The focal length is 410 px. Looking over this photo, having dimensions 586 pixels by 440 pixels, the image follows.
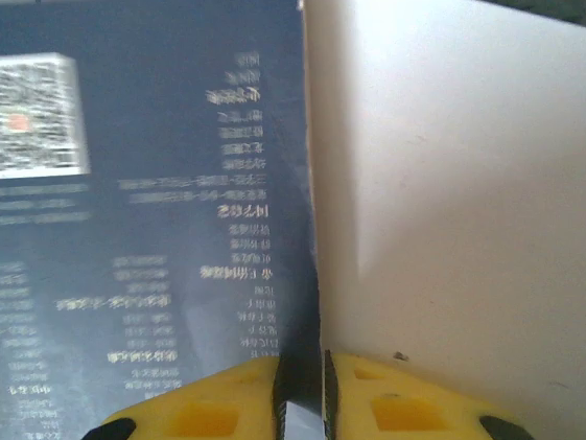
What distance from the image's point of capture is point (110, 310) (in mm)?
101

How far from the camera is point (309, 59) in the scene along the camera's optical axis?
8.6cm

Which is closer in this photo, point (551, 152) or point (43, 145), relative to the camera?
point (551, 152)

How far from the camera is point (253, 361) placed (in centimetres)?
8.5

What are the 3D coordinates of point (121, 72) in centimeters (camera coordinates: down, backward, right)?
(-3.2, -9.1, -3.8)

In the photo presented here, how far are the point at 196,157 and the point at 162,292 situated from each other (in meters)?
0.033

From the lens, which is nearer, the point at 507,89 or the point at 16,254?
the point at 507,89

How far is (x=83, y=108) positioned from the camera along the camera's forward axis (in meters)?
0.092

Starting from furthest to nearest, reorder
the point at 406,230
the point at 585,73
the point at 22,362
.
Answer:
1. the point at 22,362
2. the point at 406,230
3. the point at 585,73

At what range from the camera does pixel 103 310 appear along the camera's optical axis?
0.102 m

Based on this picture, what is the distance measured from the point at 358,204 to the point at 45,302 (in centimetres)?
8.2

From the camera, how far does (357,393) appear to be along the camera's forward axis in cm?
7.0

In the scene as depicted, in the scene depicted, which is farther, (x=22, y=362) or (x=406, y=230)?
(x=22, y=362)

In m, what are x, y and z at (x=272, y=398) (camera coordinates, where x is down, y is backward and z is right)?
(0.031, -0.072, -0.004)

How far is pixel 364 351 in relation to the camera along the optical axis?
0.301 feet

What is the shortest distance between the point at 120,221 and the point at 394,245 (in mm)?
63

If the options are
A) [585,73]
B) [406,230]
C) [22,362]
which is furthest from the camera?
[22,362]

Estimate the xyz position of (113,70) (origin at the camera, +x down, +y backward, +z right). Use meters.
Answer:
(-0.033, -0.091, -0.040)

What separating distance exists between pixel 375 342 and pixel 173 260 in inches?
1.94

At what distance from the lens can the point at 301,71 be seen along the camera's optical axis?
8.3cm

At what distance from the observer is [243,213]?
0.091 meters

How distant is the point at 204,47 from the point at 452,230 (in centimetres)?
6.3

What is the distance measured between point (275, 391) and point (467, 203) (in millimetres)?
51
